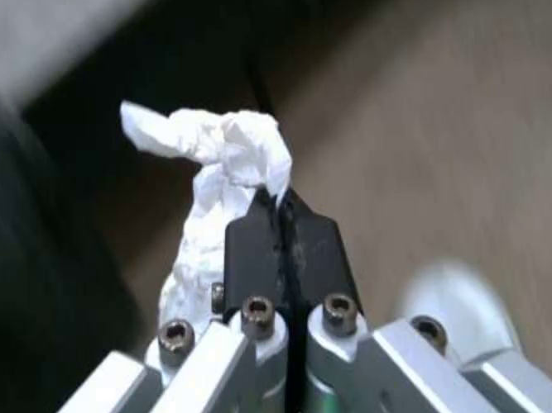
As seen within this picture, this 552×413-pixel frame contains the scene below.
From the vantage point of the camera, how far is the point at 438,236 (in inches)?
23.16

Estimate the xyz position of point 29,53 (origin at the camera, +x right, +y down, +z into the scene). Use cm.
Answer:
(-24.7, -11.6, 37.9)

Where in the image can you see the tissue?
(210,169)

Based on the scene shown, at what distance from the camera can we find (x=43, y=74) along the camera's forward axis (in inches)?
15.44

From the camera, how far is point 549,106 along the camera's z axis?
0.678 m

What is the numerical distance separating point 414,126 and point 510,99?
152mm

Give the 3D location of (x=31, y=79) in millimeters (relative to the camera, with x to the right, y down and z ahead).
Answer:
(-250, -98, 386)

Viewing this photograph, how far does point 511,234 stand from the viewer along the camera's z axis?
0.549 meters

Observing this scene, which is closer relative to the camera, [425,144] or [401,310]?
[401,310]

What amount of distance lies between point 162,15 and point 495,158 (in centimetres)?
51.5

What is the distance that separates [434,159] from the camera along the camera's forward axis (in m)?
0.692

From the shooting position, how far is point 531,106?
69.2cm

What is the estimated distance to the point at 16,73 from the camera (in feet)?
1.232

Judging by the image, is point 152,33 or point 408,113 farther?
point 408,113

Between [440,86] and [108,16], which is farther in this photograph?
[440,86]

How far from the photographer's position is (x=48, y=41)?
0.389 m

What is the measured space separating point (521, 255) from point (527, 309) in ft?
0.210

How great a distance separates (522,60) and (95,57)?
74.0cm
